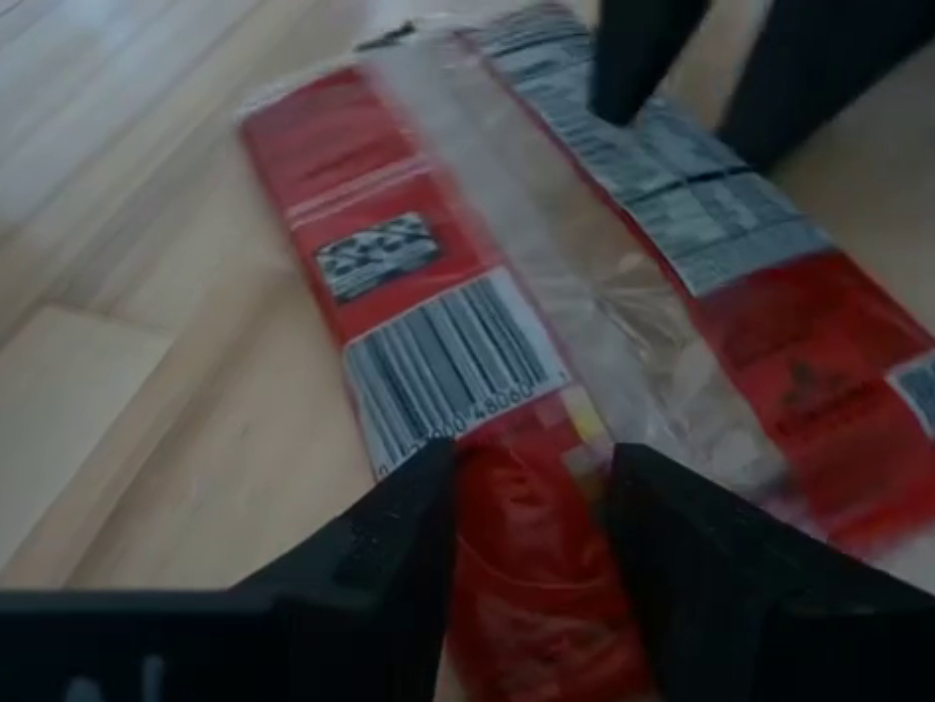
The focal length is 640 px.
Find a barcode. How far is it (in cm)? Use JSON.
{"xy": [459, 358], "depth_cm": 11.2}
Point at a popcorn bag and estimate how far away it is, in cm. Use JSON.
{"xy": [586, 295], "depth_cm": 11.6}
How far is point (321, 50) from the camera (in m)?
0.188
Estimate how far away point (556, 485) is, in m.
0.099
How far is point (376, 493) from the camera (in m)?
0.083
